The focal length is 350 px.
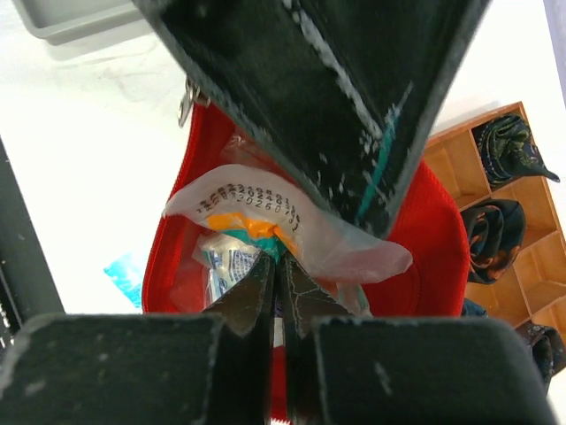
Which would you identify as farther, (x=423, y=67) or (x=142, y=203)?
(x=142, y=203)

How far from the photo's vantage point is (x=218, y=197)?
12.4 centimetres

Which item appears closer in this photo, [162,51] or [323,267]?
[323,267]

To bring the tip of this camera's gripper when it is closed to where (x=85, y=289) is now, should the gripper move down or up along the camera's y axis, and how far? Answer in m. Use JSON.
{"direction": "down", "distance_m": 0.058}

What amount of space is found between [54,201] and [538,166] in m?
0.51

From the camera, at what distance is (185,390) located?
1.20 inches

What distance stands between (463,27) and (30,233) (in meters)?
0.39

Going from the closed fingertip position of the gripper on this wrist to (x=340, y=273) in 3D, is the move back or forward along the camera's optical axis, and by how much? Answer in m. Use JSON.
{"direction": "back", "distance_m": 0.020}

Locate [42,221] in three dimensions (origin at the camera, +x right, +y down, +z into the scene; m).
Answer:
(-0.231, 0.008, 0.328)

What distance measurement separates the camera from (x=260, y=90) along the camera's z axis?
0.07 meters

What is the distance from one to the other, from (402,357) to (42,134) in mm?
391

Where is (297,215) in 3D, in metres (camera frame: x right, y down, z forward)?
(0.005, 0.001, 0.122)

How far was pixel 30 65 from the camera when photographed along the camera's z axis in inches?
12.70

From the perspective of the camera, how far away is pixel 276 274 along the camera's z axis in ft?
0.38

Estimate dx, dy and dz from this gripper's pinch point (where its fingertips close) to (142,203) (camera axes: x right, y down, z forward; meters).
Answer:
(-0.141, -0.027, 0.202)

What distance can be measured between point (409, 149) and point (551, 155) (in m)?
0.56

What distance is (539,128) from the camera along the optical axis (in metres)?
0.49

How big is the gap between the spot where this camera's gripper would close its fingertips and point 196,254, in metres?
0.04

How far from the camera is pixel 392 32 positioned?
0.07 metres

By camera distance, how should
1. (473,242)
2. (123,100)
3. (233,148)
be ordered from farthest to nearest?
(473,242) → (123,100) → (233,148)

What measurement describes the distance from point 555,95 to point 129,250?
0.61 meters

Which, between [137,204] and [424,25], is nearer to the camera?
[424,25]

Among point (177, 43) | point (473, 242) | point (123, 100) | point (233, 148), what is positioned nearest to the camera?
point (177, 43)

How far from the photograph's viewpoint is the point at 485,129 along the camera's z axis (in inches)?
15.93

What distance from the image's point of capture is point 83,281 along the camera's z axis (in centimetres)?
33.8

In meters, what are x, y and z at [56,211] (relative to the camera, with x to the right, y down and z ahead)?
(-0.219, -0.002, 0.331)

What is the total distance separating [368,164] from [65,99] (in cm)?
35.2
